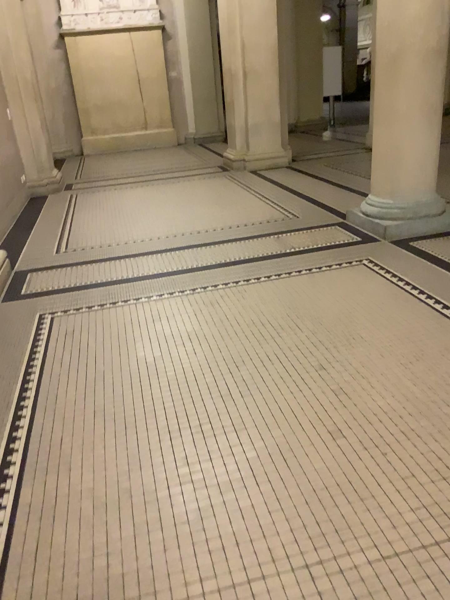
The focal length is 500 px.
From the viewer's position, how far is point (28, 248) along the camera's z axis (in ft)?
15.5

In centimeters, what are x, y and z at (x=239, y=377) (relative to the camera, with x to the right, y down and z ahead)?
(7, 41, 245)

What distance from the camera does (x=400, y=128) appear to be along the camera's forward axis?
13.2ft

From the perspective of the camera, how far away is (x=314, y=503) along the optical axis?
1.68 m

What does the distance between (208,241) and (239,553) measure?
322 cm

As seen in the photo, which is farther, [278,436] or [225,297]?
[225,297]

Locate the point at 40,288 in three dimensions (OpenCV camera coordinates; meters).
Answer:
(-1.42, -0.04, 3.84)

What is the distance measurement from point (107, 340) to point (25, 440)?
0.91m

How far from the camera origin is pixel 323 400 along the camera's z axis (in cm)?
220

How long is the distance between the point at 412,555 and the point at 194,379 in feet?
4.14

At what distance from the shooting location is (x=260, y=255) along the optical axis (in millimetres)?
4094

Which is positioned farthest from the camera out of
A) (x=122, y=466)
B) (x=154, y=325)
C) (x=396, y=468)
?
(x=154, y=325)

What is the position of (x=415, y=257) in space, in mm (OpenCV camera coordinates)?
(1420, -265, 3717)

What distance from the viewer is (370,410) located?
2.12m

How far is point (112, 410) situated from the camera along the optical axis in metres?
2.28

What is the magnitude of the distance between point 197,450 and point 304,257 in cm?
228

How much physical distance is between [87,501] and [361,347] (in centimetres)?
154

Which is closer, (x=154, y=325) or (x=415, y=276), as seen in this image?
(x=154, y=325)

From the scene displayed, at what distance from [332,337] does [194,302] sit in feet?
3.40

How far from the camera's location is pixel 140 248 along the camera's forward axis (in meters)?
4.47

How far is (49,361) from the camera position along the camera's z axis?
278cm

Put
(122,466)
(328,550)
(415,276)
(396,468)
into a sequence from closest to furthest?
(328,550), (396,468), (122,466), (415,276)

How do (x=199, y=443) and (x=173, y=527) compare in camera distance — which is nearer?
(x=173, y=527)
